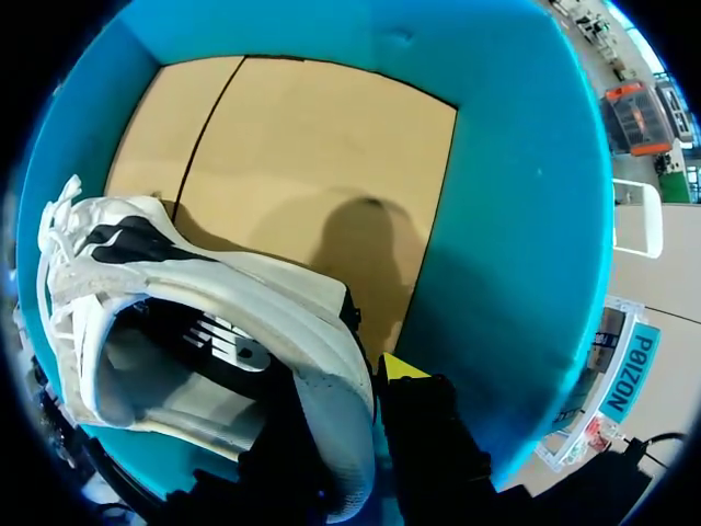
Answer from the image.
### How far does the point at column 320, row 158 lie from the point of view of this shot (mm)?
154mm

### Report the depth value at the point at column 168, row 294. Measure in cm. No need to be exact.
7cm

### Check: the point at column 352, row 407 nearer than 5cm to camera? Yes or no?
No

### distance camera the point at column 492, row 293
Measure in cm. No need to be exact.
9cm

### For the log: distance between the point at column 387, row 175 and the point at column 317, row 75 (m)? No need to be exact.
0.11m

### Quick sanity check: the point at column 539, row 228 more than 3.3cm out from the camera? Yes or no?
Yes

